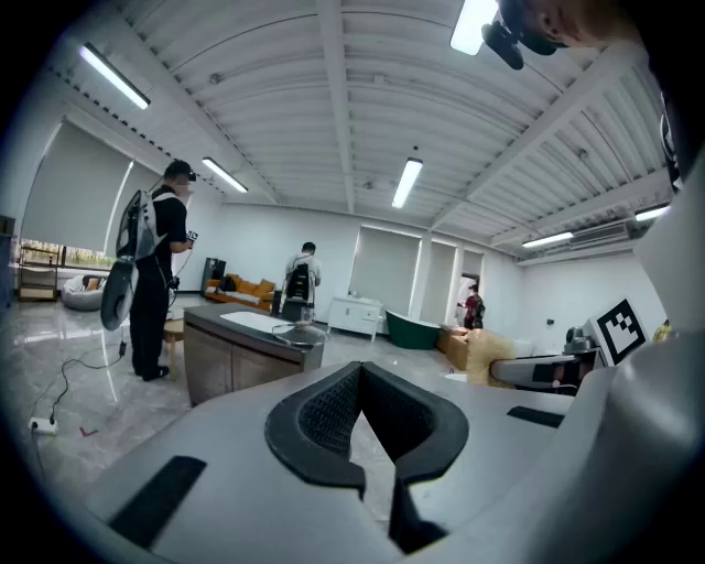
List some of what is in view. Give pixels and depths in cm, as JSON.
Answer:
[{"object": "lid", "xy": [299, 329], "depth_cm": 87.9}]

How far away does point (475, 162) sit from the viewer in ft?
5.387

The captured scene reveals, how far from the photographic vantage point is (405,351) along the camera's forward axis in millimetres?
2956

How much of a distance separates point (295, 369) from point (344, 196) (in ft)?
11.675

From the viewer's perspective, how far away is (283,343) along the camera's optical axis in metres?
0.689

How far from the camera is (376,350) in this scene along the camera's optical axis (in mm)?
2812

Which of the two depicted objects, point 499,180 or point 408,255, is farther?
point 408,255

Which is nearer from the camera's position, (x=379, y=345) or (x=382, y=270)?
(x=379, y=345)

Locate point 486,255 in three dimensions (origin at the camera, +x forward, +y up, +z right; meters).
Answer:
(3.799, 0.674, 3.428)

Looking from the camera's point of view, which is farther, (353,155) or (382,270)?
(382,270)

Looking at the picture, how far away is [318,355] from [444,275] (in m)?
3.864

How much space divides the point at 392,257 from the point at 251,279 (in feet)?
11.783

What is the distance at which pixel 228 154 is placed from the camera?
1.889m

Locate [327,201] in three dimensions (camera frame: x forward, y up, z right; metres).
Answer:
(3.736, 1.897, -0.724)

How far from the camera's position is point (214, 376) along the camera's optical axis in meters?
0.666

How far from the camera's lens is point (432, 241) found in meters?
3.972

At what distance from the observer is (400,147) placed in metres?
1.785

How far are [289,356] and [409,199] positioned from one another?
333.4cm
